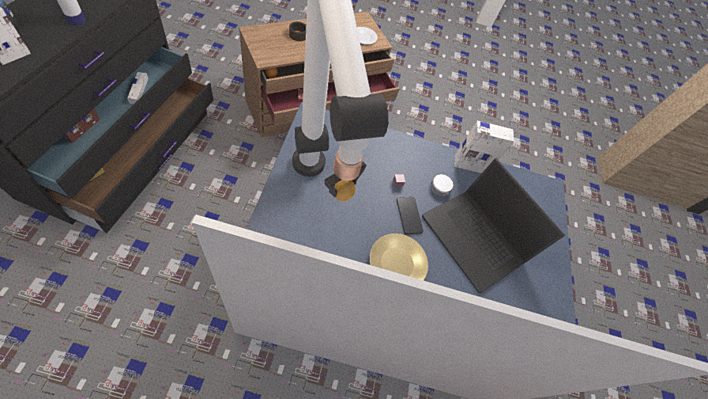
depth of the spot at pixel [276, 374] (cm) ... 167
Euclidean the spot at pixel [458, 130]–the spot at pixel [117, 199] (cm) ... 204
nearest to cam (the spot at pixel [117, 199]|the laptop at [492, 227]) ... laptop at [492, 227]
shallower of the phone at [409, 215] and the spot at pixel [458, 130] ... phone at [409, 215]
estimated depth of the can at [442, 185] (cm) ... 148
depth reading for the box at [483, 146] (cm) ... 147
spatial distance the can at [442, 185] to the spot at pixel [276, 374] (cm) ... 107
